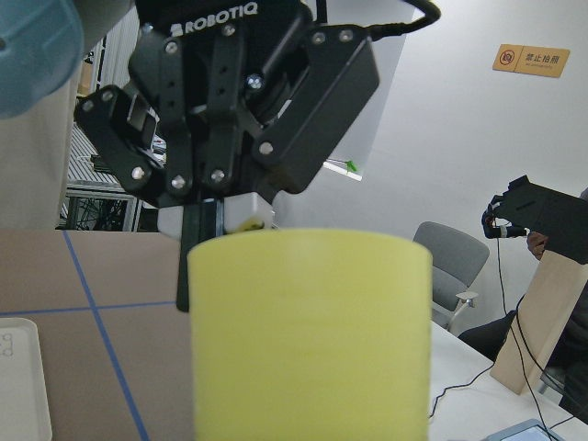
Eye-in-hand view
depth of the spot at pixel x=548, y=351
Use cm. Answer: 115.4 cm
At what distance from the camera does the spot at pixel x=185, y=359 appear in cm? Answer: 76.4 cm
How much larger is the depth of the spot at pixel x=562, y=55 than that of the spot at pixel x=118, y=425 in cm? Answer: 173.1 cm
How far off is the spot at pixel x=446, y=392 from whoever took this picture in cm? Answer: 108.1 cm
Is the spot at pixel x=121, y=284 less than 60 cm out from the lens? Return a boolean. Answer: false
